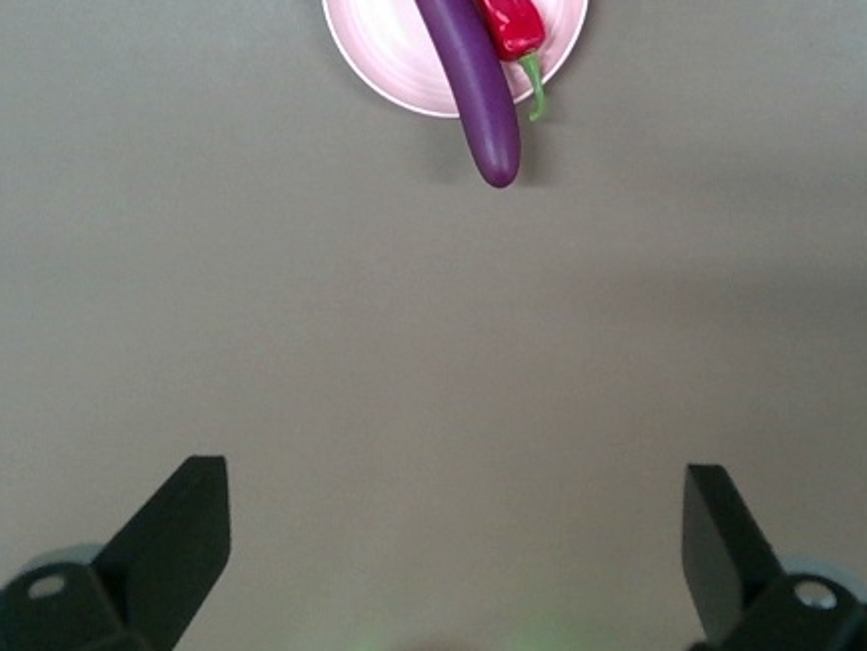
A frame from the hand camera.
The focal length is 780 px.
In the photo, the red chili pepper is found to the right of the gripper.
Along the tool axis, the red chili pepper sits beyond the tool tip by 40 centimeters.
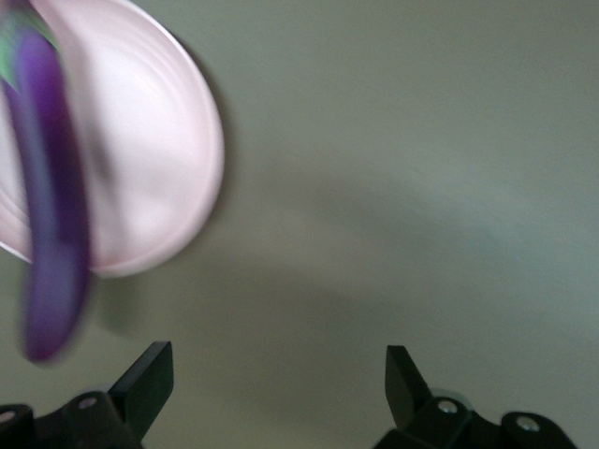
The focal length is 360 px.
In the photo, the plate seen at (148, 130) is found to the left of the gripper.
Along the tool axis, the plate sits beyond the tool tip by 12 centimeters.
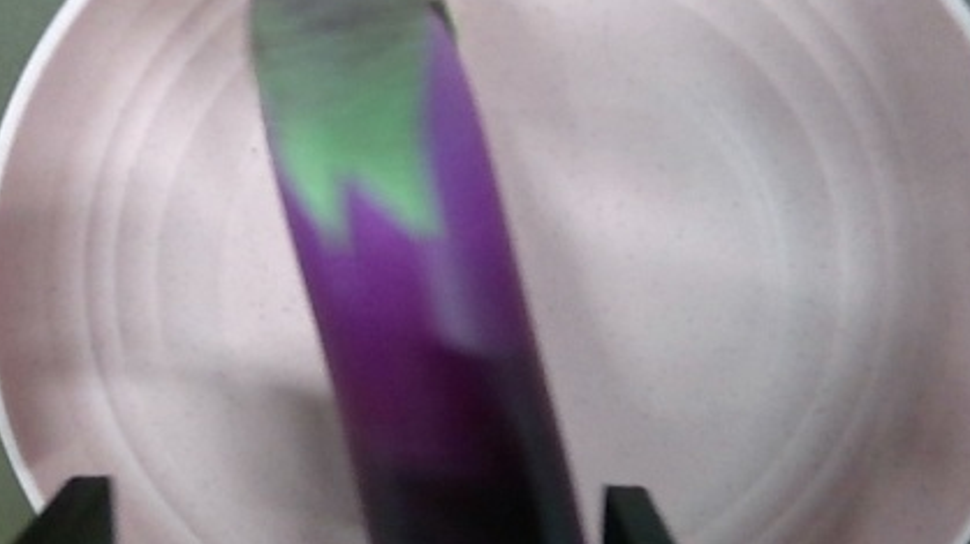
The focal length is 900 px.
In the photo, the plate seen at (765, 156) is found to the right of the gripper.
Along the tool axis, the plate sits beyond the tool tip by 2 centimeters.
